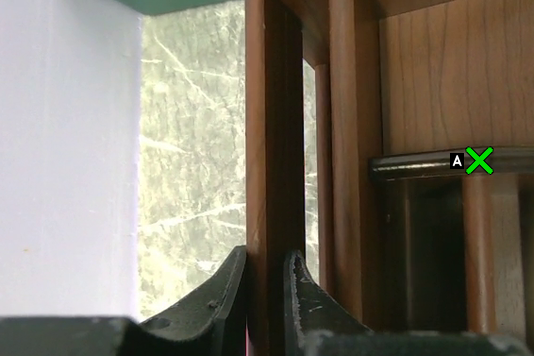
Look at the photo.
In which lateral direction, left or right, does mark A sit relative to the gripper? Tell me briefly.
Confirmed: right.
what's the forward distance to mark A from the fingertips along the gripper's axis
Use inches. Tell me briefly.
That'd be 0.5 inches.
